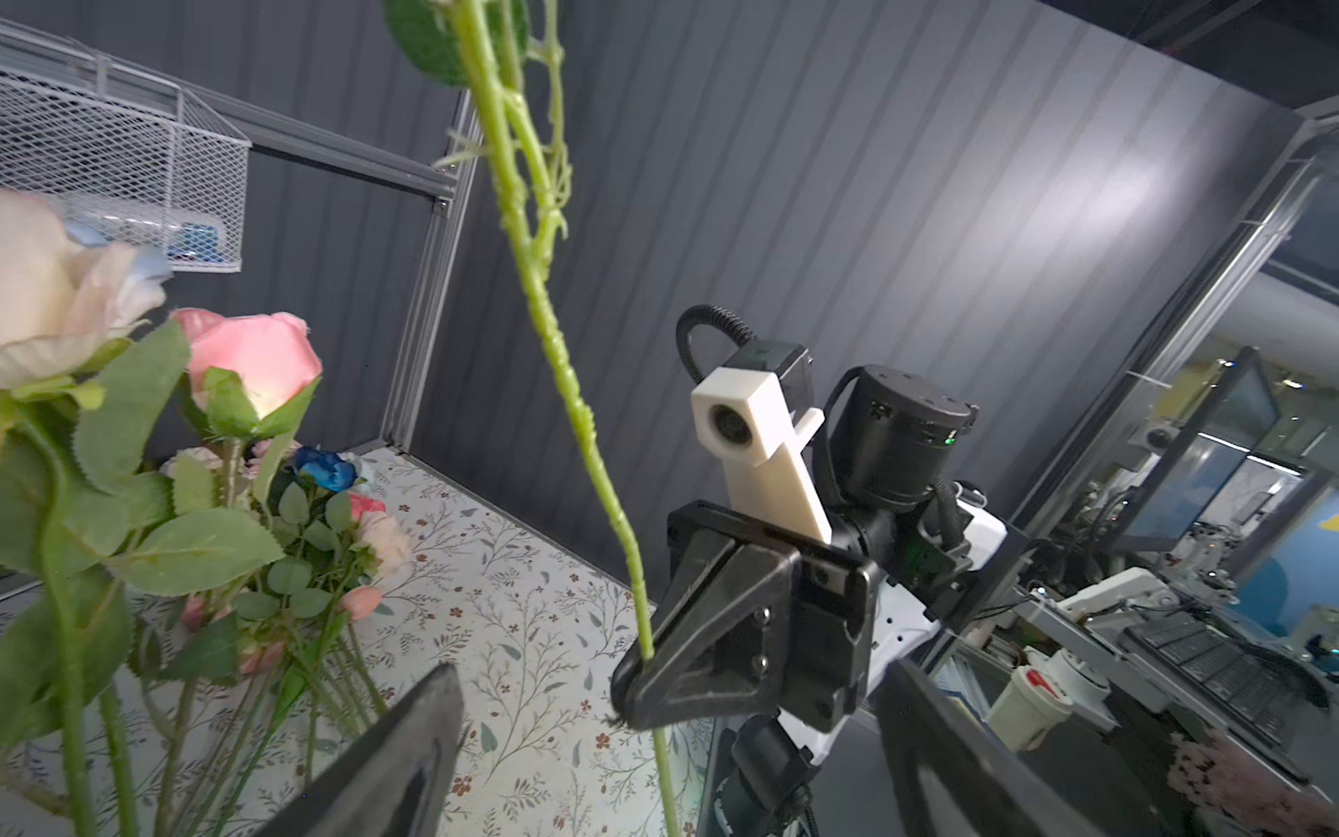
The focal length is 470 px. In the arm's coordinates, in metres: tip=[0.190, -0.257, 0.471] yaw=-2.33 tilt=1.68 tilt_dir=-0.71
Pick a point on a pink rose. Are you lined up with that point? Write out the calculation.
Pink rose: pixel (262, 347)
Spot straight below the gripper: below the image
Offset right in the image ≈ -0.186 m
Offset up in the image ≈ 0.142 m
Image right, in the arm's axes = (cos(yaw), sin(yaw)) = (cos(-2.33), sin(-2.33)) = (-0.688, -0.725)
Image up, in the arm's axes = (-sin(yaw), cos(yaw)) = (0.725, -0.688)
Move = offset right × image right + offset up × image up = -0.186 × (-0.688, -0.725) + 0.142 × (0.725, -0.688) = (0.231, 0.037) m
Target = tip + move = (0.190, -0.257) + (0.231, 0.037) = (0.421, -0.220) m
Distance to move = √(0.231² + 0.037²) = 0.234 m
Lined up (within 0.02 m)? 0.234 ≥ 0.02, so no
